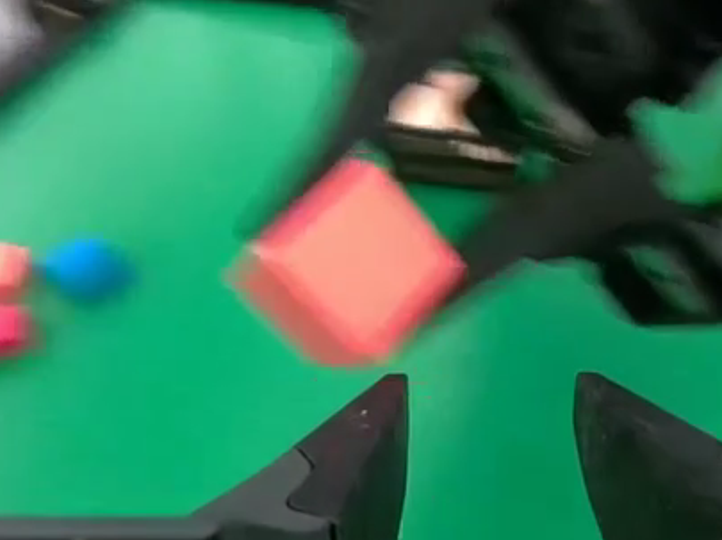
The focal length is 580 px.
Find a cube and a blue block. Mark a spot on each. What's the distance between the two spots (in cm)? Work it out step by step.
Cube: at (350, 268), depth ≈ 11.0 cm
Blue block: at (84, 266), depth ≈ 31.4 cm
Difference across the image ≈ 17.7 cm
Depth difference = 31.4 − 11.0 = 20.4 cm
Straight-line distance = √(difference across the image² + depth difference²) = √(17.7² + 20.4²) = 27.0 cm
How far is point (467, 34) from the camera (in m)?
0.124
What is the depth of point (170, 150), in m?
0.411
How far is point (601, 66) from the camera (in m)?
0.135
